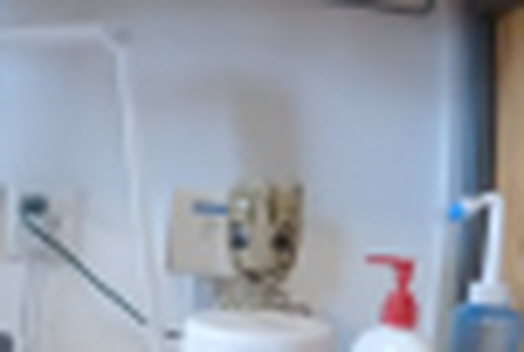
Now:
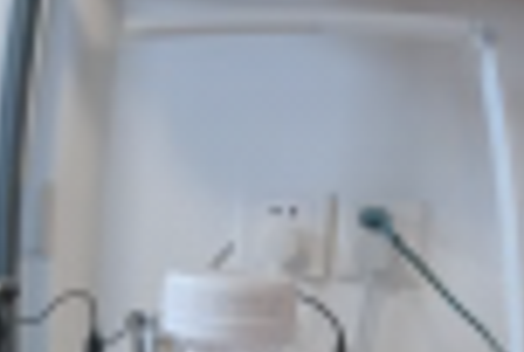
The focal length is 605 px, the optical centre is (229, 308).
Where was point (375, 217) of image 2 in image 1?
[36, 203]
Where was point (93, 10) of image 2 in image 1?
out of view
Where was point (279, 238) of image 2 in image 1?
out of view
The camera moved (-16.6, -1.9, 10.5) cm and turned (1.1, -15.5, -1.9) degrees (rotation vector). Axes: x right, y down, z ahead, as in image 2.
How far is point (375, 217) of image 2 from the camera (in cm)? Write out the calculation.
Same point in image 1: (36, 203)
Lens distortion: too large to triangulate
Depth ≈ 53.8 cm
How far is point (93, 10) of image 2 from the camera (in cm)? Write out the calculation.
Same point in image 1: out of view, so can't triangulate
Depth ≈ 57.6 cm
